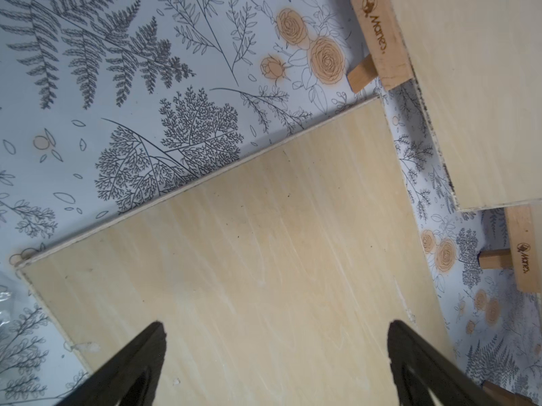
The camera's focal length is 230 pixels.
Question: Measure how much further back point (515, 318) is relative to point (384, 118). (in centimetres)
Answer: 12.5cm

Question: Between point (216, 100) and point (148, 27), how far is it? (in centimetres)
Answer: 5.9cm

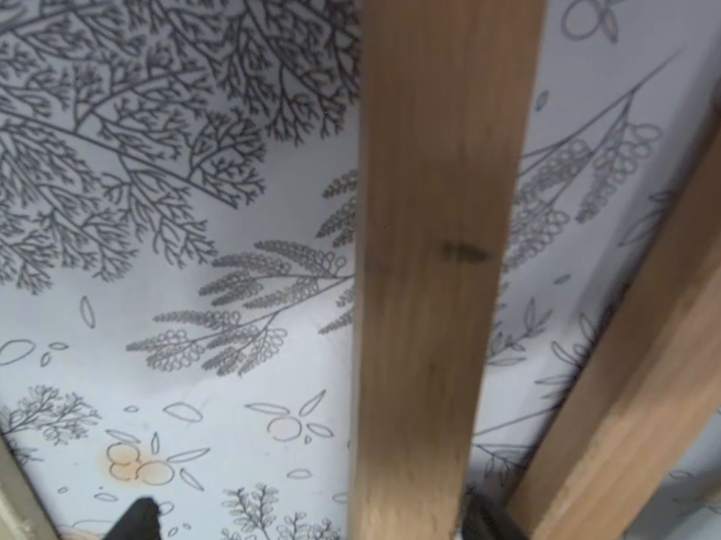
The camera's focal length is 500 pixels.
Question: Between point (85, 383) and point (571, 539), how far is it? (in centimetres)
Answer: 11.4cm

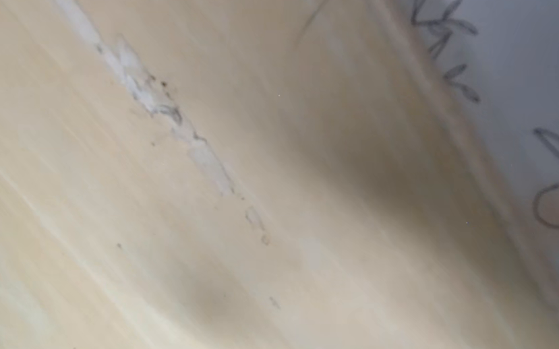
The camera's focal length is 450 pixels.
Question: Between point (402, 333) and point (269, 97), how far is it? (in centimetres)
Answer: 5.4cm

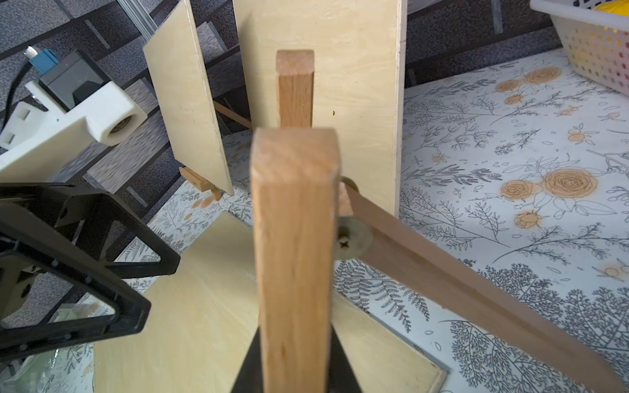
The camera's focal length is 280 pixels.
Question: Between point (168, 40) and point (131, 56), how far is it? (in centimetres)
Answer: 34.2cm

